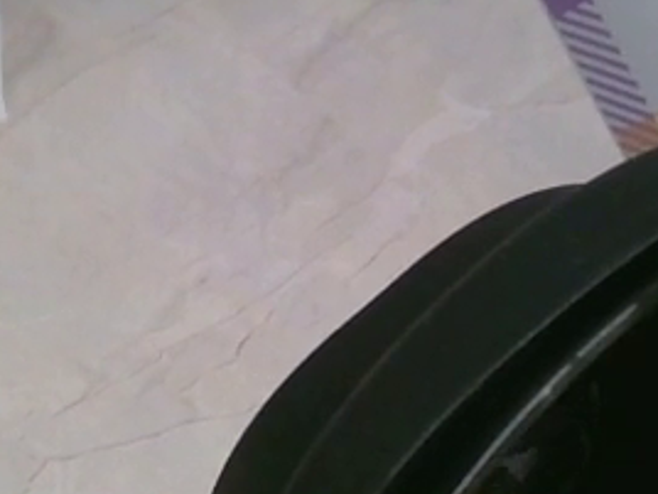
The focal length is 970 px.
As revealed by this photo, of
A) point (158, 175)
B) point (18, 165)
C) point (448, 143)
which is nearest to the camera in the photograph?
point (18, 165)

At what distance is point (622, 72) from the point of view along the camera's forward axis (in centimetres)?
65.9

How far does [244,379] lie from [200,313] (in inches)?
1.29

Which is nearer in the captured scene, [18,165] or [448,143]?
[18,165]

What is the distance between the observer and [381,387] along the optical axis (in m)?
0.07

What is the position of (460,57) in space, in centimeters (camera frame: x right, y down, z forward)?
(7.1, -10.3, 53.1)

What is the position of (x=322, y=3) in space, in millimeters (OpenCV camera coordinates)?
(-3, -120, 479)

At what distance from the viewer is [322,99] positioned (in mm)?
461

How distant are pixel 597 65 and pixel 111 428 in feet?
1.49

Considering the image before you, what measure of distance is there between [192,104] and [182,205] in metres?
0.05

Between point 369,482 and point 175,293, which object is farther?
point 175,293

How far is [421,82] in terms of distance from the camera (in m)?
0.51

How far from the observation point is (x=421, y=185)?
0.48 m

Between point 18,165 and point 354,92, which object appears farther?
point 354,92

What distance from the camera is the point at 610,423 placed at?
0.400 ft

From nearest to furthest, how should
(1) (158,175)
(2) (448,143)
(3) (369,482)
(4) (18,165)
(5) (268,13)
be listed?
(3) (369,482) → (4) (18,165) → (1) (158,175) → (5) (268,13) → (2) (448,143)

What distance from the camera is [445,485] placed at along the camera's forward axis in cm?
6.7

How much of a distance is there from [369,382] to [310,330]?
0.35 meters

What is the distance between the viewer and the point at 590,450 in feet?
0.41

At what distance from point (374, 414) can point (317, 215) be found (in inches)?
14.66

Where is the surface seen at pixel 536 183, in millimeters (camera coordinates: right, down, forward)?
(114, -35, 539)

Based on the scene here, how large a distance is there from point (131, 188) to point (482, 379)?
0.33m

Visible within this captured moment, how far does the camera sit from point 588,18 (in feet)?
2.17
